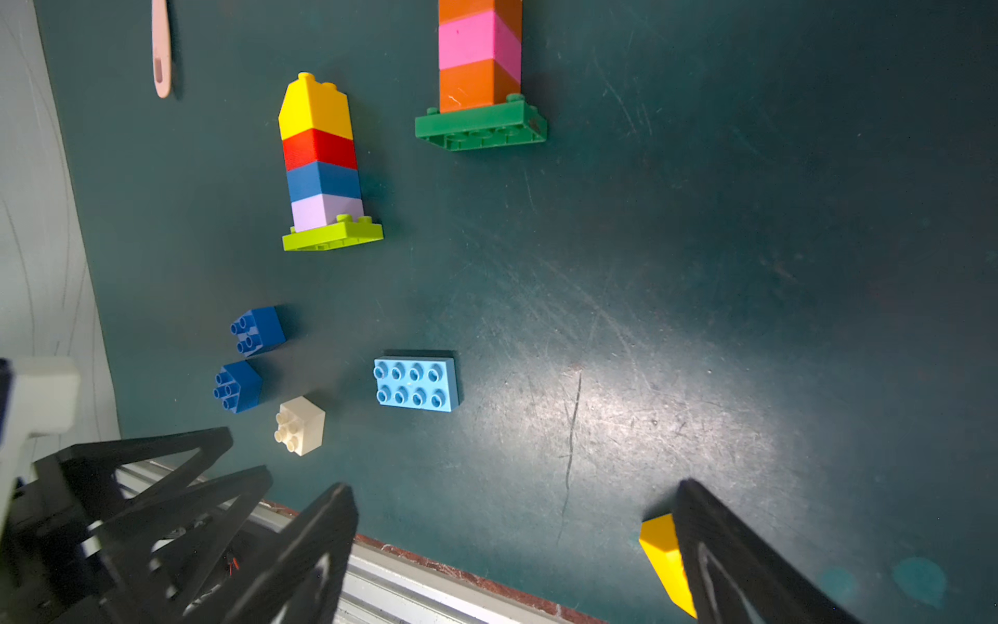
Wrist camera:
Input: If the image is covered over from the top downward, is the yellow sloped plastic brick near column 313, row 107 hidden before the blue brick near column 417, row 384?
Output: yes
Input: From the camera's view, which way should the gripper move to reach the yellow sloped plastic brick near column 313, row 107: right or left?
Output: left
